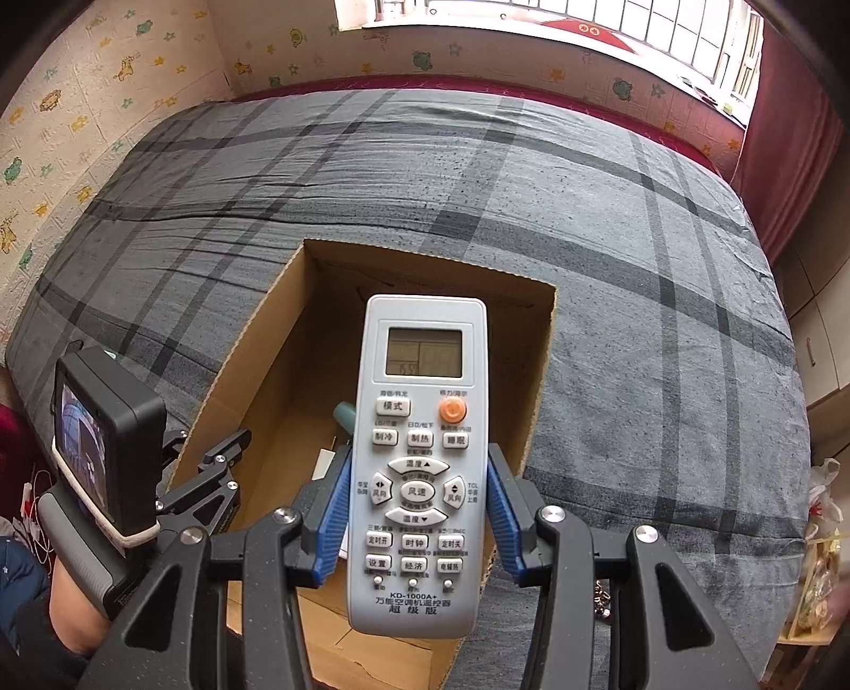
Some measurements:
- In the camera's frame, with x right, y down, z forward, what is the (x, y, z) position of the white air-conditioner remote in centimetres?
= (0.0, 2.1, 10.6)
